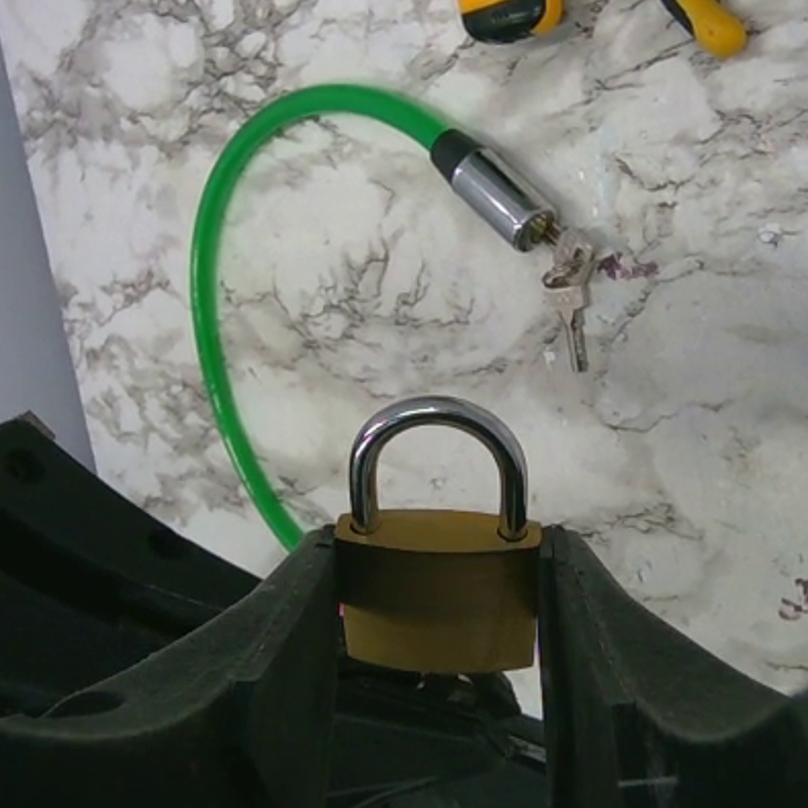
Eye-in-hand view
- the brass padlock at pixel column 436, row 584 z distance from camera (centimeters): 13.9
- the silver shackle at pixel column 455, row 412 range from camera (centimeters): 12.7
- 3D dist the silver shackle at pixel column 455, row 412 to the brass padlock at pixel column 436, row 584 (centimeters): 3.2
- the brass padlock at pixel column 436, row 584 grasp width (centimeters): 3.6
